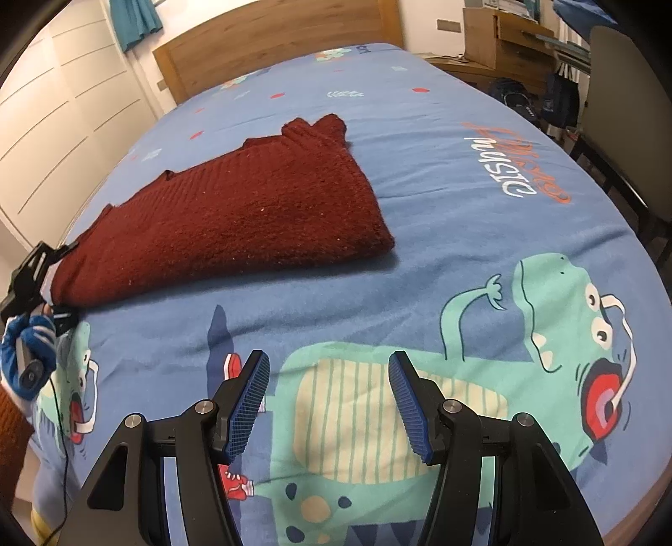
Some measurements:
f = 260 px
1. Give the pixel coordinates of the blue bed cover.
<441, 219>
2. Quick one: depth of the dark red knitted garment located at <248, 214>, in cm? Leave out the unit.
19.7
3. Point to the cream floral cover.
not visible
